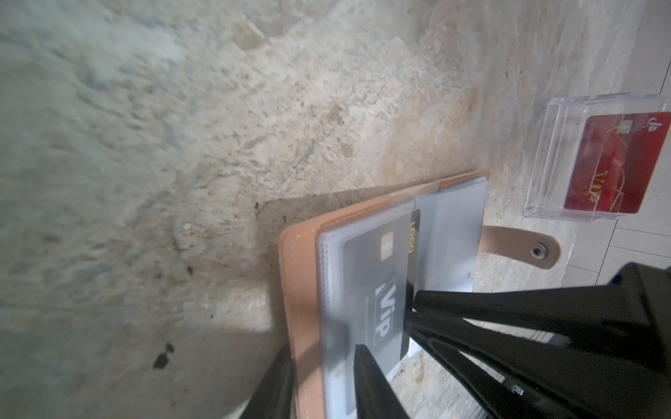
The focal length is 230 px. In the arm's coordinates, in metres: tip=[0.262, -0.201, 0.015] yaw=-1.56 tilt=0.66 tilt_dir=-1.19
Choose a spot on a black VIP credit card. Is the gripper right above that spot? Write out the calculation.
Black VIP credit card: at (377, 290)
Spot straight below the gripper: (323, 355)
Error right in the image ≈ 0.028 m
Error up in the image ≈ 0.019 m
Image right, in the arm's axes = (cos(yaw), sin(yaw)) = (cos(-1.56), sin(-1.56)) = (0.011, -1.000)
Image up, in the arm's axes = (-sin(yaw), cos(yaw)) = (1.000, 0.011)
Move = error right * image right + error up * image up = 0.028 * (0.011, -1.000) + 0.019 * (1.000, 0.011) = (0.019, -0.028) m
Goal = tip + move = (0.262, -0.201) + (0.019, -0.028) = (0.281, -0.229) m
Distance to move = sqrt(0.019^2 + (-0.028)^2) = 0.034 m
Lined up (within 0.02 m)? 0.034 >= 0.02, so no
